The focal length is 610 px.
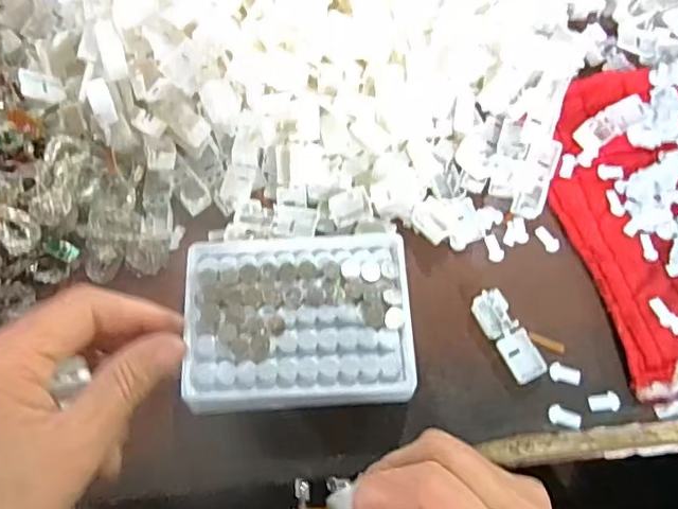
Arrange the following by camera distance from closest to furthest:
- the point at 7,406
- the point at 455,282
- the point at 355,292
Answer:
the point at 7,406 < the point at 355,292 < the point at 455,282

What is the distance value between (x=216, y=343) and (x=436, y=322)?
0.136 meters

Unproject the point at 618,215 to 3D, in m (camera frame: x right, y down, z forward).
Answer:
(0.180, -0.025, 0.398)

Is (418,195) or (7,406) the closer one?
(7,406)

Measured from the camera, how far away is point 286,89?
39.5 centimetres

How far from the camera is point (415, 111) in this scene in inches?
15.92

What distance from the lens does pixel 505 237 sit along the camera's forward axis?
402 mm

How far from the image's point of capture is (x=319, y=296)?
35.7 centimetres

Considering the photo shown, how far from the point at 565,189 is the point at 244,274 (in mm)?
217

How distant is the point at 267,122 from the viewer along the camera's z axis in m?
0.398

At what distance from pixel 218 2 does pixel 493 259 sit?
240mm

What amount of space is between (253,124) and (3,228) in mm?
164

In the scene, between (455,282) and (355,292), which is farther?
(455,282)

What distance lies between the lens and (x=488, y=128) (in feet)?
1.365

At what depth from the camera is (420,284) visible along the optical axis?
39.0 cm

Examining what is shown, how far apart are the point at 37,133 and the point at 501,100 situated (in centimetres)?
30.5

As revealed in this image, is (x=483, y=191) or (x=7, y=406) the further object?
(x=483, y=191)

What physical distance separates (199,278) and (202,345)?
0.040 meters

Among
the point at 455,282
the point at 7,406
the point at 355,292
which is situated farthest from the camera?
the point at 455,282

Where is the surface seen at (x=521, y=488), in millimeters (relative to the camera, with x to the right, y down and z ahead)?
(73, 94, 246)

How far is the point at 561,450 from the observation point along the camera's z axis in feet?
1.148

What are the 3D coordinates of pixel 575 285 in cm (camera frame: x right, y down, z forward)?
(14.9, 2.0, 38.8)

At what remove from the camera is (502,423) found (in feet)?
1.165
